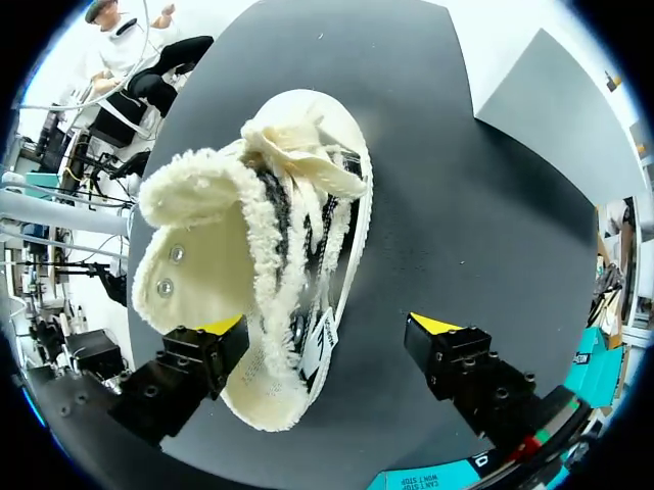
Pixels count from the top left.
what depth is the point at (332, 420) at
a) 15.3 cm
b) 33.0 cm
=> a
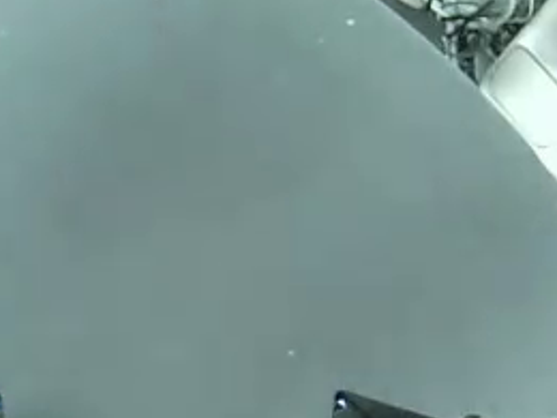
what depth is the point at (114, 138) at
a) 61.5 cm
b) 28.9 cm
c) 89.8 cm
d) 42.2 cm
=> b
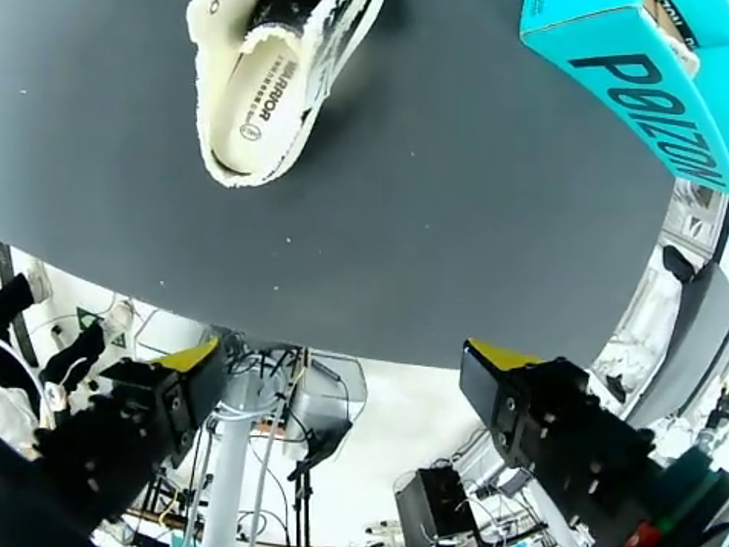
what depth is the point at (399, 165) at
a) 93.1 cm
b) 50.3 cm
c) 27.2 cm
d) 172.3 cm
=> c
